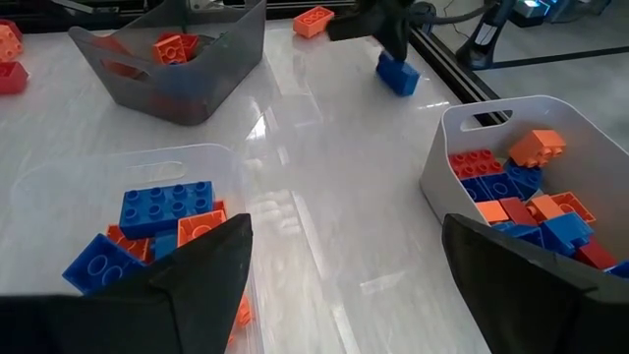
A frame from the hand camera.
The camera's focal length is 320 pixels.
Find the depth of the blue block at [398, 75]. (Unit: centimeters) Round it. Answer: 42 centimeters
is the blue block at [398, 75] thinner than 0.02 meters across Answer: no
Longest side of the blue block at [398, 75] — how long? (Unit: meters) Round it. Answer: 0.07 meters
